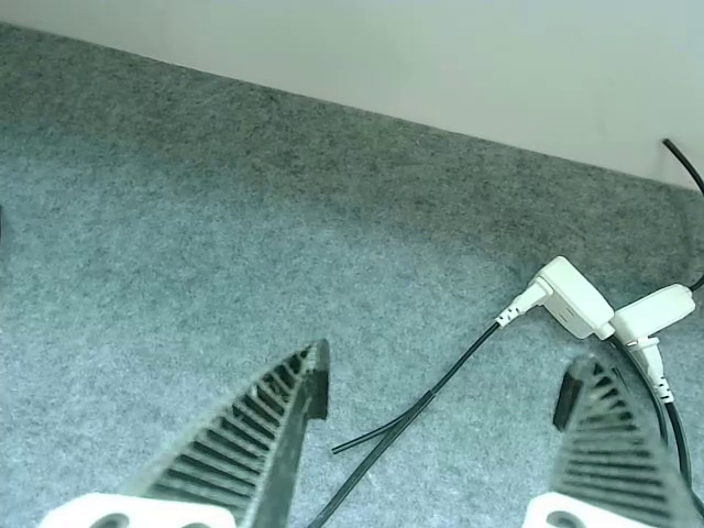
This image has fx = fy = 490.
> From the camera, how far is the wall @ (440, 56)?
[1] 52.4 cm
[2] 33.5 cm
2
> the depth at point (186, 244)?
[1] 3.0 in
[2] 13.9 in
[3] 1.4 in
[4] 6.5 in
2
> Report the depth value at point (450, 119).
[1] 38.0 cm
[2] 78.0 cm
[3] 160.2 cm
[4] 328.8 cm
1
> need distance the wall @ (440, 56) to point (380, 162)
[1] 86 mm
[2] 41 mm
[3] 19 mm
1
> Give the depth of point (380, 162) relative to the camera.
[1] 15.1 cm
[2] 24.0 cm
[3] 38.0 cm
3
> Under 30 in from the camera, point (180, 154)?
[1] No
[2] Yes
2
